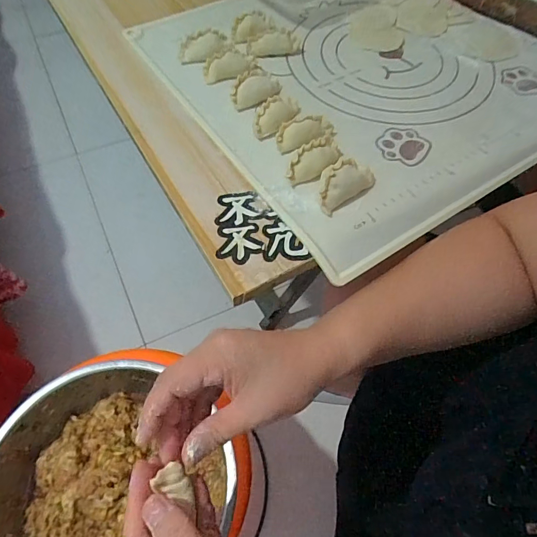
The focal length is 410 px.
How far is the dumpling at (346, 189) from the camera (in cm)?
34.7
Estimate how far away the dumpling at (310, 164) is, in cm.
36.2
